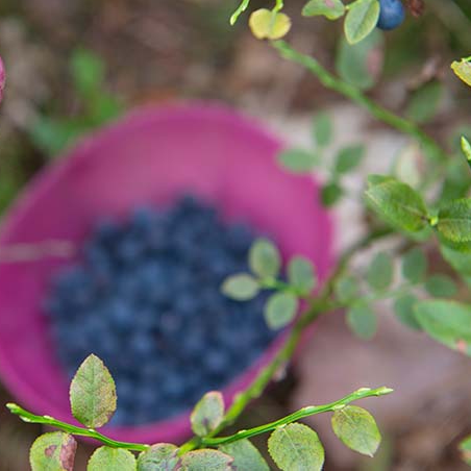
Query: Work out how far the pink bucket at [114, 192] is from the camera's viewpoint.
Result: About 23.4 inches.
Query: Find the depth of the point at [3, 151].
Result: About 22.9 inches from the camera.
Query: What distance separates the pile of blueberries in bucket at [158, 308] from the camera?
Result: Close to 21.7 inches.
